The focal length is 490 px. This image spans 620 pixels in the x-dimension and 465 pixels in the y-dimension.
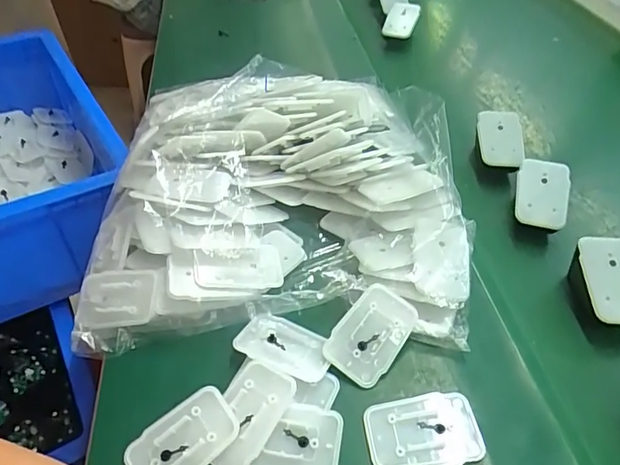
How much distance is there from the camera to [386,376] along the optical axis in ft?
1.096

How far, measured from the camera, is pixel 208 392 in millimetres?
317

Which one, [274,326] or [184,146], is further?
[184,146]

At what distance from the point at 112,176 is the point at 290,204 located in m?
0.172

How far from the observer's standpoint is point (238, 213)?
1.306 feet

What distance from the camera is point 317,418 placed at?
1.028 feet

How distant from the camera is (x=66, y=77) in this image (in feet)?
1.948

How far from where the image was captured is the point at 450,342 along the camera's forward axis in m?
0.342

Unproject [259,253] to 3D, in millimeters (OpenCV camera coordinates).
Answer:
(-41, 17, 391)

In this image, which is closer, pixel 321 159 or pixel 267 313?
pixel 267 313

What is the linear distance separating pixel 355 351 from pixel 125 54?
117.1cm

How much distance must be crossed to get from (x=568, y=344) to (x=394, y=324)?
13.5 cm

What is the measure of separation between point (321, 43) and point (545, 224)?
0.430 meters

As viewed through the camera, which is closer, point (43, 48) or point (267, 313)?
point (267, 313)

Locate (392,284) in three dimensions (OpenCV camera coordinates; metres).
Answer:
(0.061, 0.038, 0.360)

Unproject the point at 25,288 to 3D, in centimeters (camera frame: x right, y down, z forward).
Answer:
(-29.1, 5.7, 49.6)

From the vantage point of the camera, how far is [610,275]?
1.166 feet

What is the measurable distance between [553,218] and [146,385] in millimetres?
353

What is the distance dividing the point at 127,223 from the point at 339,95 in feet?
0.729

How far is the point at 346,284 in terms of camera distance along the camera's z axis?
1.208ft

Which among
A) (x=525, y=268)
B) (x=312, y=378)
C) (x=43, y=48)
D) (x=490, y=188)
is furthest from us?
(x=43, y=48)

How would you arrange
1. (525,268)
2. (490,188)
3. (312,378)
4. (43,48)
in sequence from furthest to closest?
1. (43,48)
2. (490,188)
3. (525,268)
4. (312,378)

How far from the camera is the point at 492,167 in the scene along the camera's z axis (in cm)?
46.6
